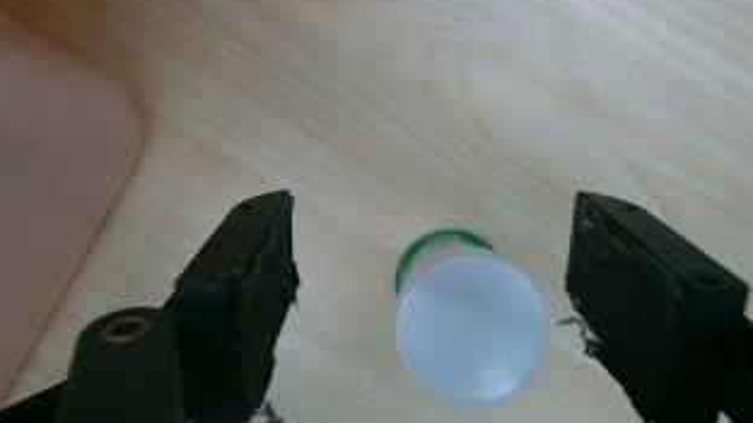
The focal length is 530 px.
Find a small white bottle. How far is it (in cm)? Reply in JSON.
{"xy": [469, 329], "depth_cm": 13.5}
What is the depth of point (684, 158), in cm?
18.7
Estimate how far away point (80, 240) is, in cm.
19.0
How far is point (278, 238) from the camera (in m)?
0.09
